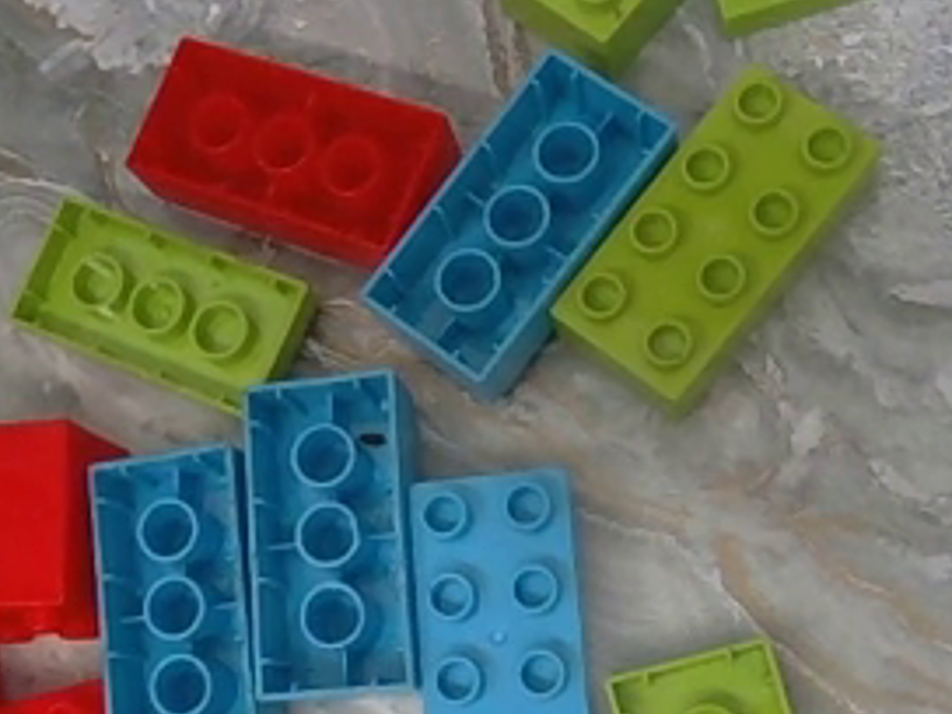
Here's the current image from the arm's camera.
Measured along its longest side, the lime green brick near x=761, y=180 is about 6 centimetres.
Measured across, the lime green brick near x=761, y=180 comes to 3 centimetres.
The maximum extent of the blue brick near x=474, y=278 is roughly 6 centimetres.
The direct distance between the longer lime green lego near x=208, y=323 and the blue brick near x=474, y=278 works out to 6 centimetres.
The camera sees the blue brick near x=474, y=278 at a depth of 28 centimetres.
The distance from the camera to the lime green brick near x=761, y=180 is 26 centimetres.
